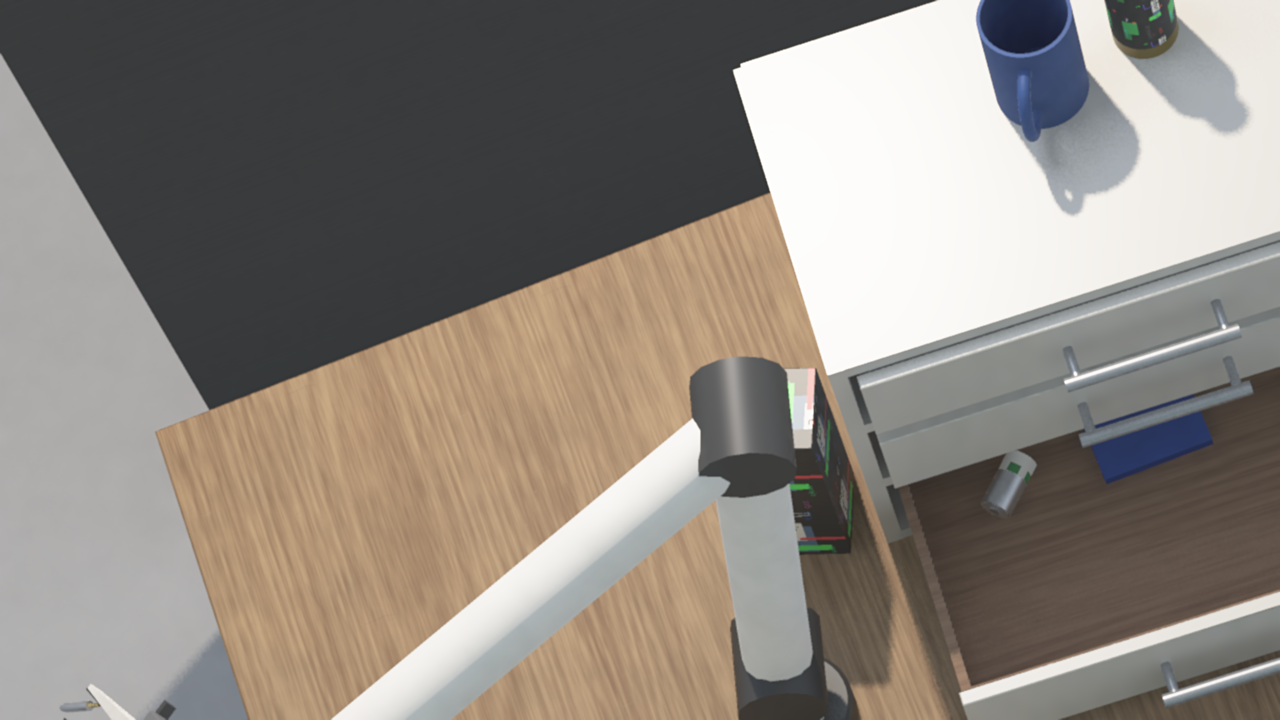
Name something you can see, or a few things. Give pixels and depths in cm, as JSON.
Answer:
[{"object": "plug", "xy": [78, 706], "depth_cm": 425.6}, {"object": "battery", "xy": [1008, 484], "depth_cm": 440.2}]

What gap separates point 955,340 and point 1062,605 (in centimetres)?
30.1

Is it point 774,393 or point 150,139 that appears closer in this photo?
point 774,393

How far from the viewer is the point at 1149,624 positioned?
14.279 ft

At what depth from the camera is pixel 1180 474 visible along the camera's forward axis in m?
4.406

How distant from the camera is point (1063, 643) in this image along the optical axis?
4359 millimetres

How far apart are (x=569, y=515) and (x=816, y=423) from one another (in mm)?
299

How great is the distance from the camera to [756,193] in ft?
17.226

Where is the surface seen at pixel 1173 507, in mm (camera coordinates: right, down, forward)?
(426, 118, 4394)

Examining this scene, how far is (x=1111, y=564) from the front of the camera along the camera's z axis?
4382 mm

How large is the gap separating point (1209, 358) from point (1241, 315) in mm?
62

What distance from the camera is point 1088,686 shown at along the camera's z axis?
4292 millimetres

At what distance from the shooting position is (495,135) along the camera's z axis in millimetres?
5017

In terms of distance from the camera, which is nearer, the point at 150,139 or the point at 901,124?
the point at 901,124

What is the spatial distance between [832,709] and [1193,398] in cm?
37.9

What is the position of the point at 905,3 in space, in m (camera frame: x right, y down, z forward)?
(0.244, -0.327, 5.050)

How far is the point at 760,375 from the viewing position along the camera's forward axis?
390.8cm

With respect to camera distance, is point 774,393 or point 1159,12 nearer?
point 774,393
